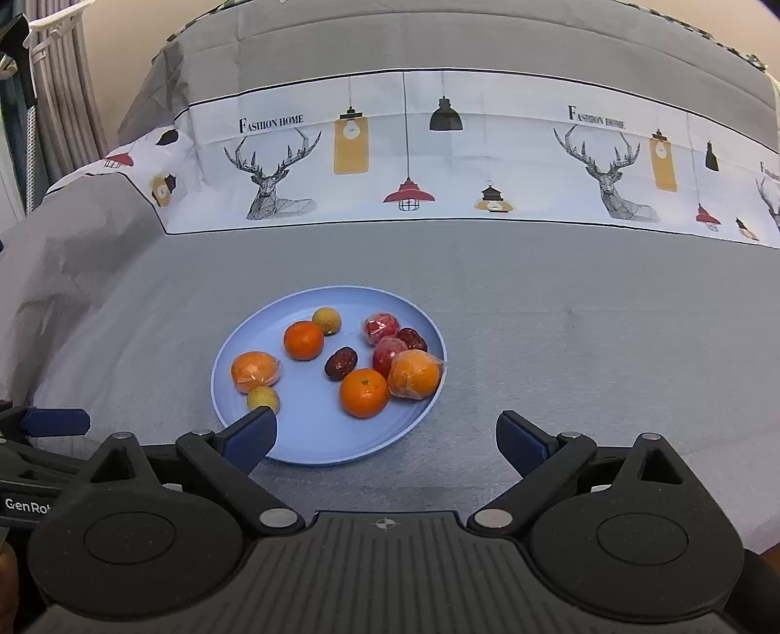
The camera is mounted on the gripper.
Q1. In this photo, which way should my eyes move to go from the plastic-wrapped orange fruit near column 415, row 370 to the small yellow fruit near column 261, row 397, left or right?
A1. left

Q2. If the aim is to nudge the plastic-wrapped orange fruit near column 415, row 370 so it ends up nearer the small yellow fruit near column 261, row 397, should the gripper contact the plastic-wrapped orange fruit near column 415, row 370 on its left or right side from the camera's perspective?
A2. right

